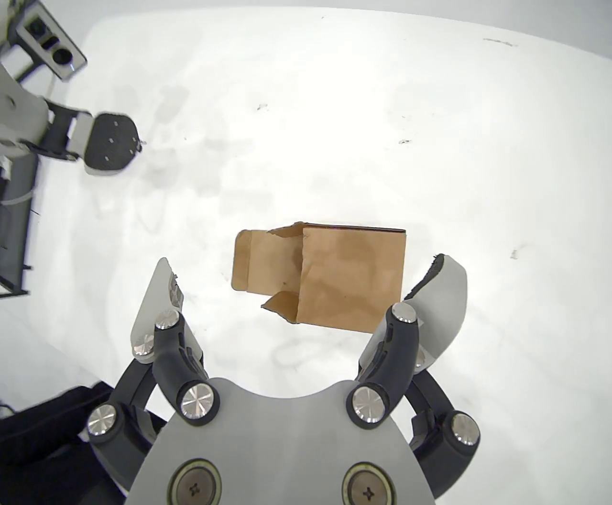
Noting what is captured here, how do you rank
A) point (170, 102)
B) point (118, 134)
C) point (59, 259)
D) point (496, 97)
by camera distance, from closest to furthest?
1. point (118, 134)
2. point (496, 97)
3. point (170, 102)
4. point (59, 259)

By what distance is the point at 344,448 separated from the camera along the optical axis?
0.050m

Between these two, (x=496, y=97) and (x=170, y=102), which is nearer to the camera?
(x=496, y=97)

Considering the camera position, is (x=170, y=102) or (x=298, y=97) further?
(x=170, y=102)

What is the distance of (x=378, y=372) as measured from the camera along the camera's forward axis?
67 mm

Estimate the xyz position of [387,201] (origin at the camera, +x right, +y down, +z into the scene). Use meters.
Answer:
(0.101, -0.046, 0.249)

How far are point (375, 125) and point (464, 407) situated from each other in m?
0.324

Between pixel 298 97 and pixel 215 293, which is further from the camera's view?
pixel 215 293

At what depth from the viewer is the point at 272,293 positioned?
0.279 meters

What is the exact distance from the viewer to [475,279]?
0.743ft

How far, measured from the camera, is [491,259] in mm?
222

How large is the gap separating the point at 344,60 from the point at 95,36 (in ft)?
1.416

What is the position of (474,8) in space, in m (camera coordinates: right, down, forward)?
(0.202, -0.263, 0.221)

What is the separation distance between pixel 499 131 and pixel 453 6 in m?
0.156

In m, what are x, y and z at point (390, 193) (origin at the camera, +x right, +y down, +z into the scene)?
(0.104, -0.055, 0.248)

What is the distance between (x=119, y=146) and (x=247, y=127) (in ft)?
0.482

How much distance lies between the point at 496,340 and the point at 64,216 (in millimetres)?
636

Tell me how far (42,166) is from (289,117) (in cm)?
46.5

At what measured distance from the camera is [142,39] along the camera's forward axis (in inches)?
12.84

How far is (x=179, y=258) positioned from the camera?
317 mm

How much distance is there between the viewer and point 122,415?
0.067 meters

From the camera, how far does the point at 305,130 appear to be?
271 mm

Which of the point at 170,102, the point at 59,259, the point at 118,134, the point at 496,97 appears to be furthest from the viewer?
the point at 59,259
